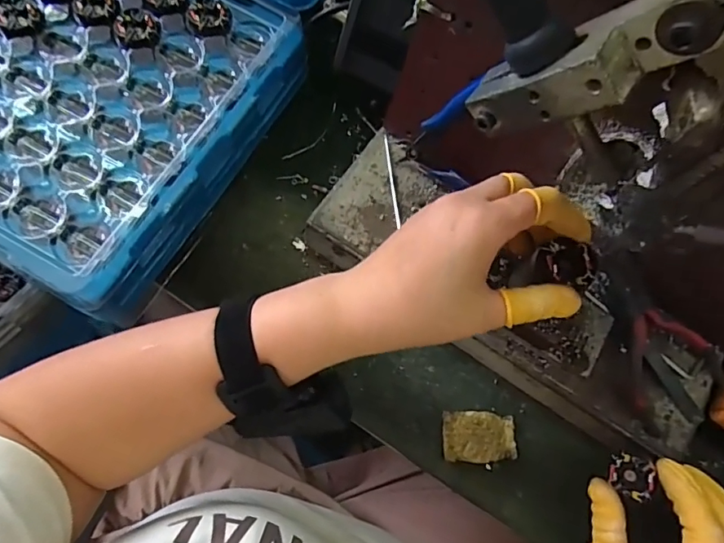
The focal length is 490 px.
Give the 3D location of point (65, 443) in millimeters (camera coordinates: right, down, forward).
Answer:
(-150, 87, 241)

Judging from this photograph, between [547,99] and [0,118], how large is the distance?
14.43 inches

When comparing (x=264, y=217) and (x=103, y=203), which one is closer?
(x=103, y=203)

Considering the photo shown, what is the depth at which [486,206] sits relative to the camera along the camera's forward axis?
0.819 feet

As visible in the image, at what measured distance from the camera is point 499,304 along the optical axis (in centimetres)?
25.9

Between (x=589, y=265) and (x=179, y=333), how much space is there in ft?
0.750

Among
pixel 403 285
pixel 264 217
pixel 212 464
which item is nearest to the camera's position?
pixel 403 285

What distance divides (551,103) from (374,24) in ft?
0.694

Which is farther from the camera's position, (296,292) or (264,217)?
(264,217)

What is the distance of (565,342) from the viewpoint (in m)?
0.329

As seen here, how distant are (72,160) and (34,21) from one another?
0.119 metres

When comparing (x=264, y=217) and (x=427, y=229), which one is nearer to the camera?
(x=427, y=229)

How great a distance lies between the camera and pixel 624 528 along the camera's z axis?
0.992 feet

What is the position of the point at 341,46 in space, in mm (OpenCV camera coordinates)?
(-16, -171, 378)

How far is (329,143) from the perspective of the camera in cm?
43.5

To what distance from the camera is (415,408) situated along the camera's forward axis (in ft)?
1.207

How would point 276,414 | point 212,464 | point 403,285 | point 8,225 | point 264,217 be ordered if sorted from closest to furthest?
1. point 403,285
2. point 276,414
3. point 8,225
4. point 264,217
5. point 212,464

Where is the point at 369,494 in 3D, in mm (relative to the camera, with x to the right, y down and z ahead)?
(8, 247, 538)

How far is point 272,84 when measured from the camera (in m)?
0.385

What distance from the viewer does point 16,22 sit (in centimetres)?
36.3

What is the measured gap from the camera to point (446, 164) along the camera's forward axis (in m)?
0.359

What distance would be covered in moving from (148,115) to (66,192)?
8.2cm
